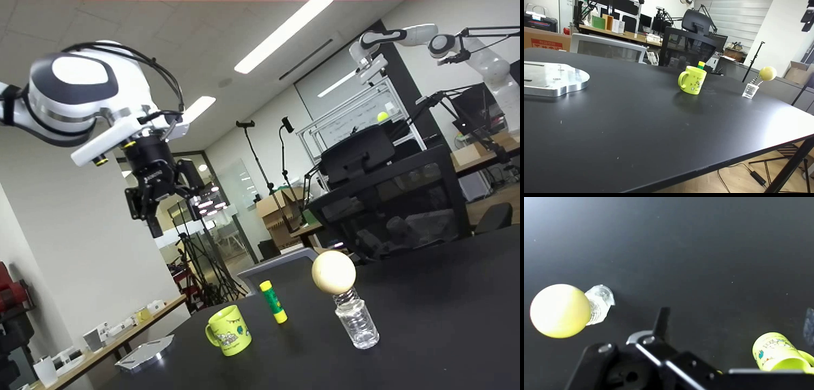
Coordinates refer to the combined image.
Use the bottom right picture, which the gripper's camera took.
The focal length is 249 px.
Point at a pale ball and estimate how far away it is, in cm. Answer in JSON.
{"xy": [559, 311], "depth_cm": 31.3}
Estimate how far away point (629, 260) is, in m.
0.47
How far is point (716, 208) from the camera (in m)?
0.46
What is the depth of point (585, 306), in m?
0.34
